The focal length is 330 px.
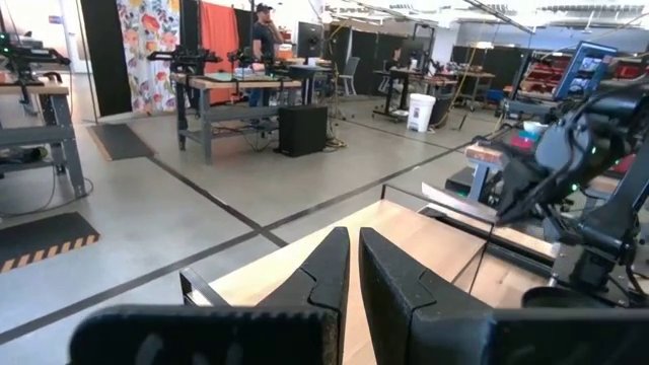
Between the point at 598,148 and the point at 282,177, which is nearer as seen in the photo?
the point at 598,148

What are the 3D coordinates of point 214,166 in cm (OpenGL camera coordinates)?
(-118.9, 19.6, -347.6)

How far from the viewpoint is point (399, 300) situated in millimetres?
66

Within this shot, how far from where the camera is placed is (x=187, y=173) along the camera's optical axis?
10.621 ft

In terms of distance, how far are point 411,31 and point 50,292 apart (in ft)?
19.503

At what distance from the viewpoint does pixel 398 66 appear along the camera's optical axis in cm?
587.8

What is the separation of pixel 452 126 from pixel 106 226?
5.628 meters

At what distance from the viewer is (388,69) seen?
19.506ft

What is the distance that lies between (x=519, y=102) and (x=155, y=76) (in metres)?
4.812

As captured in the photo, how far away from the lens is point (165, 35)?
4.762 meters

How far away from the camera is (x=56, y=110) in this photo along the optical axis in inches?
92.34

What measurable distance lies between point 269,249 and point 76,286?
1.067 meters

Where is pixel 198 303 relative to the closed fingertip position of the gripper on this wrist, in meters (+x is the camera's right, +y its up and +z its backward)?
(-0.145, -0.105, -0.234)

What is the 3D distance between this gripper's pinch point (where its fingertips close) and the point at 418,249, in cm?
40.3

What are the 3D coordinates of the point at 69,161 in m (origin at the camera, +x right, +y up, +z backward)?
(-1.983, 0.182, -2.504)

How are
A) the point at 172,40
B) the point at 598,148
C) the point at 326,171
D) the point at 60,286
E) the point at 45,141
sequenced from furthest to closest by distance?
the point at 172,40, the point at 326,171, the point at 45,141, the point at 60,286, the point at 598,148

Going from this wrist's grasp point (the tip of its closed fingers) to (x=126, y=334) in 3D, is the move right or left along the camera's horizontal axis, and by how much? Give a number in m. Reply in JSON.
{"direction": "left", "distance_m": 0.032}

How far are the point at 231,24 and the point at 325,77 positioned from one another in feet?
4.974

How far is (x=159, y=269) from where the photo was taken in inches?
75.45

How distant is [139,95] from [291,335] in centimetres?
573.2

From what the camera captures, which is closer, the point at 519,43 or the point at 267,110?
the point at 267,110

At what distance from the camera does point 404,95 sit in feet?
19.973

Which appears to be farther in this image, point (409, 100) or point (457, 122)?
point (457, 122)

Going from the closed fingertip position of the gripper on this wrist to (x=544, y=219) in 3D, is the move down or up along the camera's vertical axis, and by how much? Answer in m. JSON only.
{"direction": "down", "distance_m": 0.032}

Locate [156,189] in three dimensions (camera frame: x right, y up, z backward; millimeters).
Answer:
(-1490, -34, -2864)

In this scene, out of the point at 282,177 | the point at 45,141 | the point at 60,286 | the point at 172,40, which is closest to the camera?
the point at 60,286

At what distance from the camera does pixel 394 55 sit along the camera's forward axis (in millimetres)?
5913
